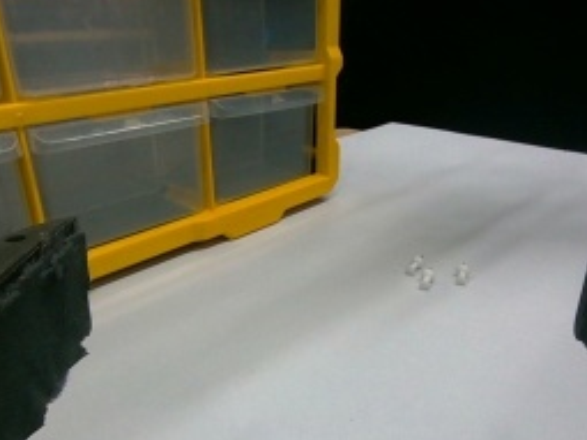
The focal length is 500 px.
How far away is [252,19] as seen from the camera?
1.167 feet

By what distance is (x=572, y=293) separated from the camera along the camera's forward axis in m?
0.31

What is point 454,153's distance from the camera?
603mm

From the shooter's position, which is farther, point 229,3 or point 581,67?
point 581,67

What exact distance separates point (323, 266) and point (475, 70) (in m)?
0.49

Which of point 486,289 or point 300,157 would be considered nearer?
point 486,289

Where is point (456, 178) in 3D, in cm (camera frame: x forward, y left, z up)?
(51.4, -16.7, 4.2)

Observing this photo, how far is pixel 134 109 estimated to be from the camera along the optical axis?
0.993 ft

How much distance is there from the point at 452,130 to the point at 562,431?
0.58m

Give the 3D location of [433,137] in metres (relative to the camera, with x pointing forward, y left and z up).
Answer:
(0.675, -0.189, 0.111)

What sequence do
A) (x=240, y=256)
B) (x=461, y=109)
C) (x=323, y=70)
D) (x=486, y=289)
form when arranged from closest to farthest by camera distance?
(x=486, y=289) → (x=240, y=256) → (x=323, y=70) → (x=461, y=109)

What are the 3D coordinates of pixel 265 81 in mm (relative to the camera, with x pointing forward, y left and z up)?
(372, 21, 103)

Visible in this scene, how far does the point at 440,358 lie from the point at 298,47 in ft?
0.85

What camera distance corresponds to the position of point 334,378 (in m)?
0.24

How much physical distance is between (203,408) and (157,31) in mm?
222

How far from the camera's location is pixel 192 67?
12.99 inches

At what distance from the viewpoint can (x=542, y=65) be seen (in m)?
0.65

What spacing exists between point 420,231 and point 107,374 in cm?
25.5

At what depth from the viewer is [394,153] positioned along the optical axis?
0.61 meters

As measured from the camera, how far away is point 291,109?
1.337 feet

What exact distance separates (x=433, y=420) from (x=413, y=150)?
43.9 cm

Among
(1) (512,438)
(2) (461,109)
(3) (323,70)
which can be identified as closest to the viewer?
(1) (512,438)

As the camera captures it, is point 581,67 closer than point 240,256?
No
